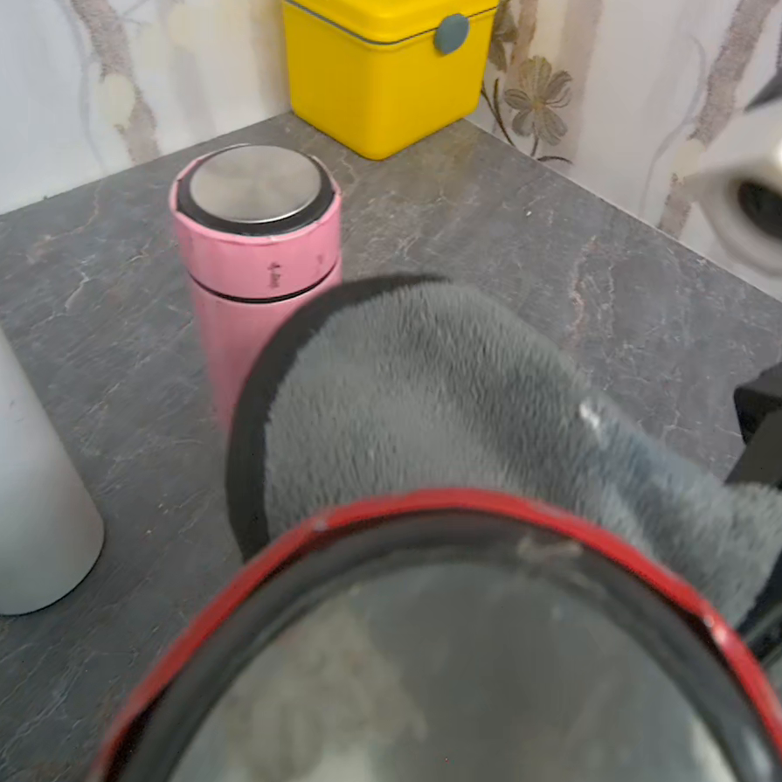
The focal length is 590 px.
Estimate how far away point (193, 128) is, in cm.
65.3
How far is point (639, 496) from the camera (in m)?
0.116
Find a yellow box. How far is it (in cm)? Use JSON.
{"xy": [386, 9], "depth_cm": 56.1}
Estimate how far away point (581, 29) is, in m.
0.683
